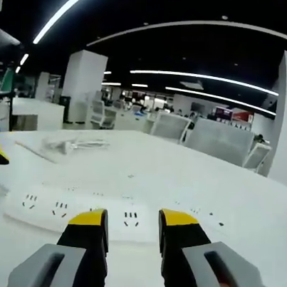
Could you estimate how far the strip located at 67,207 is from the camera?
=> About 6.5 in
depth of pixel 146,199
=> About 10.8 in
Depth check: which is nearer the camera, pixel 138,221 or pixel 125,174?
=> Pixel 138,221
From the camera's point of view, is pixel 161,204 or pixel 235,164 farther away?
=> Pixel 235,164
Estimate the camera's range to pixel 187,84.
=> About 162.7 in
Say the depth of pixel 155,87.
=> About 172.5 in
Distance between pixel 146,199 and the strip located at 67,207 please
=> About 6.0 in
